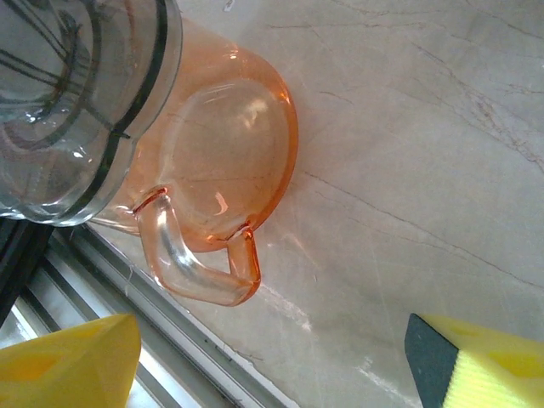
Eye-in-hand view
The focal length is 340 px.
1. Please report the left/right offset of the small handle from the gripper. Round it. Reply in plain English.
Should be 3 cm left.
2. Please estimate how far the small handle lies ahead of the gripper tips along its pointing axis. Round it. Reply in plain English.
1 cm from the fingertips.
